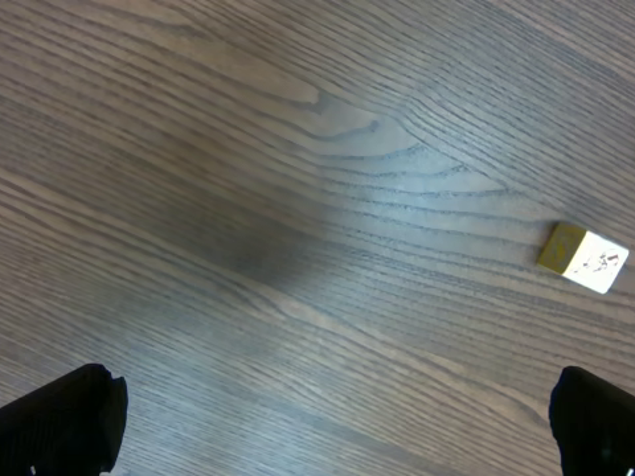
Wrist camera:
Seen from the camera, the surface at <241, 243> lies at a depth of 10.6 in.
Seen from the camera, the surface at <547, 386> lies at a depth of 11.7 in.
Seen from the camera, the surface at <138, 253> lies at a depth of 10.5 in.
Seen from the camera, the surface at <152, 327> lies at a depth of 10.9 in.
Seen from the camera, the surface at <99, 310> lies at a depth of 10.7 in.
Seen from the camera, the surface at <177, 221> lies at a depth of 10.4 in.
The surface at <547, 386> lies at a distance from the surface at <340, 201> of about 7.7 in.
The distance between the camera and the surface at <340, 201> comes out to 10.5 in.
